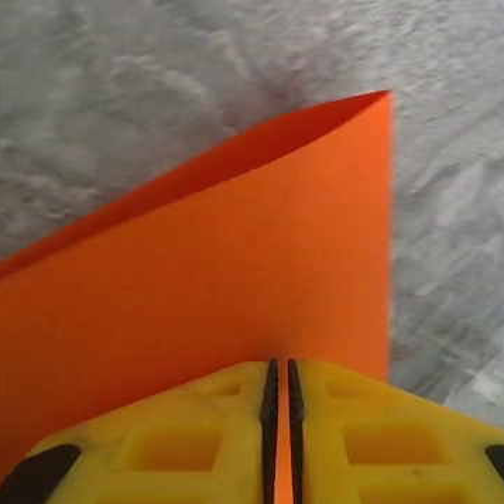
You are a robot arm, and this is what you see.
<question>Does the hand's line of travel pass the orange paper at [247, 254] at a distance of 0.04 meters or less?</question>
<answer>yes</answer>
